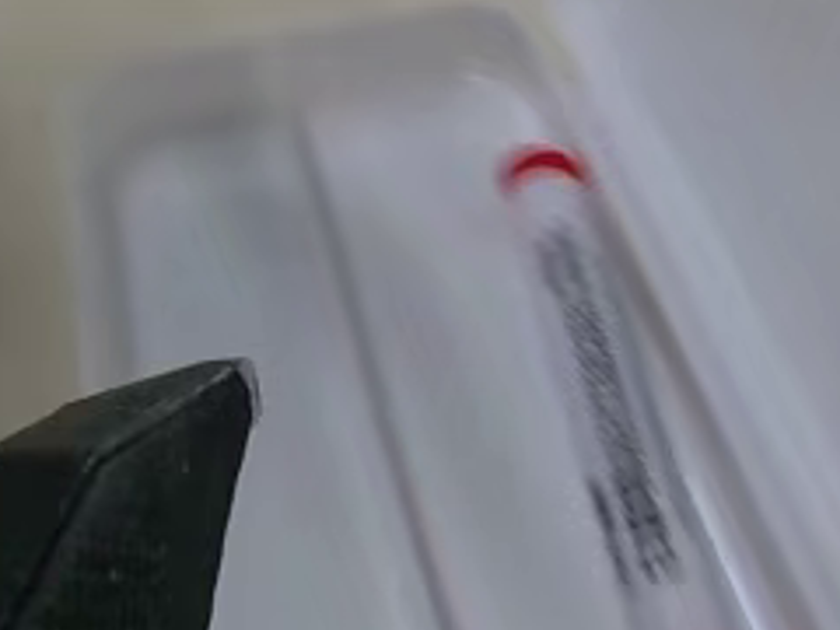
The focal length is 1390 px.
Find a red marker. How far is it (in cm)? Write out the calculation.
Pixel: (677, 617)
Edge pixels: (610, 554), (696, 526)
Apparent size = sqrt((696 - 610)^2 + (554 - 526)^2) = 90 px
Physical size: about 1.3 cm
Distance = focal length * physical size / apparent size = 1390 * 1.3 / 90 = 20.1 cm
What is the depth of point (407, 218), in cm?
24.0
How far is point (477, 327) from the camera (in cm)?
22.4
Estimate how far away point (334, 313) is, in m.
0.226
